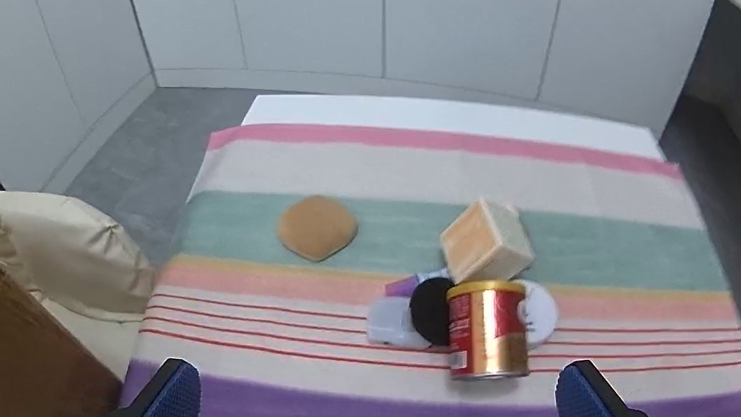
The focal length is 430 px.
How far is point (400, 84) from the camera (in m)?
1.25
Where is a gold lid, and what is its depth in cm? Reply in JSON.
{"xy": [471, 285], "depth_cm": 27.6}
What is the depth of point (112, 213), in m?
1.03
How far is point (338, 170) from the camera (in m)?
0.44
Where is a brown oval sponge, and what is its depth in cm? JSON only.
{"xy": [316, 228], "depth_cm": 37.3}
